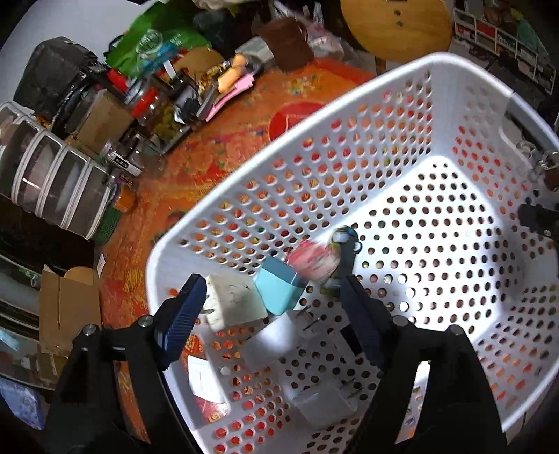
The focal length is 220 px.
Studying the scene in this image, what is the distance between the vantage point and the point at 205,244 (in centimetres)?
16.5

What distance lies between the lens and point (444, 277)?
0.468ft

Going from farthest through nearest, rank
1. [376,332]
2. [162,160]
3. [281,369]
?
1. [162,160]
2. [281,369]
3. [376,332]

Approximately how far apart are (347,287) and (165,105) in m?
0.545

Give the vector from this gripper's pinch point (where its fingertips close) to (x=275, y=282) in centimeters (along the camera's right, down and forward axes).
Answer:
(0.2, 2.2, 5.9)

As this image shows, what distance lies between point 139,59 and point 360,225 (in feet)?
3.417

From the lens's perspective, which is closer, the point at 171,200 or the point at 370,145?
the point at 370,145

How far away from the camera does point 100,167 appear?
485 millimetres

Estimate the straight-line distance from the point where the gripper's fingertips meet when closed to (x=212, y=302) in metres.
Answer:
0.063

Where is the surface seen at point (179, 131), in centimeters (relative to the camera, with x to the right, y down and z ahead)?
(-23.4, -21.9, 46.9)

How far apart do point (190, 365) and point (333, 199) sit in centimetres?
24.5

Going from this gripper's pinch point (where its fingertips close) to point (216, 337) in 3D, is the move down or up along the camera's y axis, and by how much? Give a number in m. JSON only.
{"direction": "down", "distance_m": 0.062}

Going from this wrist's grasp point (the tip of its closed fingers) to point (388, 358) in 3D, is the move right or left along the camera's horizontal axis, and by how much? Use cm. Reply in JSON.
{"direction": "right", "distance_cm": 3.9}

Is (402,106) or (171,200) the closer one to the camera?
(402,106)

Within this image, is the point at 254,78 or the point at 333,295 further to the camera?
the point at 254,78

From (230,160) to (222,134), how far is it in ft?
0.284

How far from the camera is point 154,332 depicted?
64 millimetres

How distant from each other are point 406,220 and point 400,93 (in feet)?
0.380

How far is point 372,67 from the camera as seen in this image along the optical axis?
76.0cm

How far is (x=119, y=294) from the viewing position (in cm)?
39.3

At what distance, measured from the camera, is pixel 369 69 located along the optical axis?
2.514ft

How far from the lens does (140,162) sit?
0.431 m

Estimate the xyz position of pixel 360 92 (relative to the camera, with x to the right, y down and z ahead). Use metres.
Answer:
(0.056, -0.083, 0.114)

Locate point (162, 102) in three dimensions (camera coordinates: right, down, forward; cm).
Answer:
(-27.1, -28.5, 41.8)

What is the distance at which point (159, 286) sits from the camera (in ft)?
0.454

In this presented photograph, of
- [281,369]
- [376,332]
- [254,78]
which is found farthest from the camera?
[254,78]

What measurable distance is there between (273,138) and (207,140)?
0.572 feet
